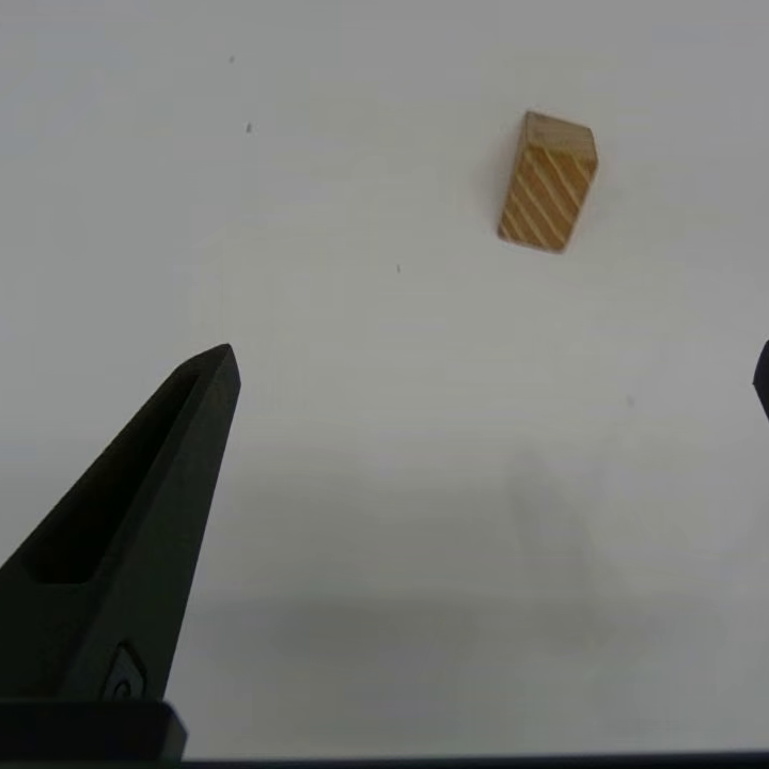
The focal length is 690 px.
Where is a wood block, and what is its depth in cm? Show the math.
Position in the image: (558, 153)
Edges: (534, 247), (565, 121)
Apparent size = √((565 − 534)² + (247 − 121)²) = 130 px
Actual size ≈ 4.4 cm
Distance = focal length × actual size ÷ apparent size = 690 × 4.4 ÷ 130 = 23.4 cm
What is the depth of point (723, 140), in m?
0.25
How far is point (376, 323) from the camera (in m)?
0.23
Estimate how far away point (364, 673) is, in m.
0.23
